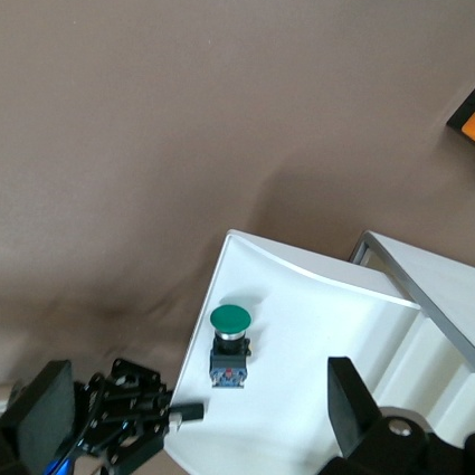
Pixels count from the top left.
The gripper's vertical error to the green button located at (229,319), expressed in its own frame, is 70mm down.
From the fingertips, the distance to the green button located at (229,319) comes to 242mm.
